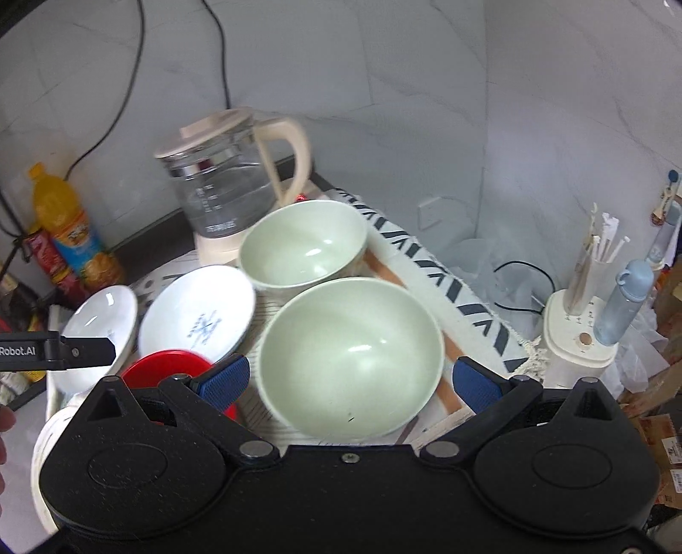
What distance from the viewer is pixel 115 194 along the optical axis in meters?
0.446

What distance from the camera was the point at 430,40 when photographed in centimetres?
55.7

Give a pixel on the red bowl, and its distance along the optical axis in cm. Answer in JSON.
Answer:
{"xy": [166, 364], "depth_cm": 26.7}

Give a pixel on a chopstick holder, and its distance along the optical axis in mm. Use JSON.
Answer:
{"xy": [597, 264], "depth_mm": 465}

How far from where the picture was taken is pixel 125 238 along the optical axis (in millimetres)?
503

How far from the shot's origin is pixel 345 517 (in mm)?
40

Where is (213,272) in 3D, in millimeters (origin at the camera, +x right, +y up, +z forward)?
(-189, 12, 411)

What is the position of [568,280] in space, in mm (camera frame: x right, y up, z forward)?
(658, 4, 797)

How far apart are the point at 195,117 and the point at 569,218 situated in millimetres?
906

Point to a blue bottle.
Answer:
[627,298]

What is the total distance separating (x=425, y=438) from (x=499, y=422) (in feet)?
0.760

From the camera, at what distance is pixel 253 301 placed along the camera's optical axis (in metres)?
0.361

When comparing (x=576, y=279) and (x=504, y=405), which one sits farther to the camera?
(x=576, y=279)

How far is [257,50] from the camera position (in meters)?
0.427

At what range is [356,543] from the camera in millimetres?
35

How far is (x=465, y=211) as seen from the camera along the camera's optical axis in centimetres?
99.4

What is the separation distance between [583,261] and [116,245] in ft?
2.977

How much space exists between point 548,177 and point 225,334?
2.759 ft

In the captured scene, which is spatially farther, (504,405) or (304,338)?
(304,338)

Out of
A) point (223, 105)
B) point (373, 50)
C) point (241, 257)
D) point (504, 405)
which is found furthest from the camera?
point (373, 50)
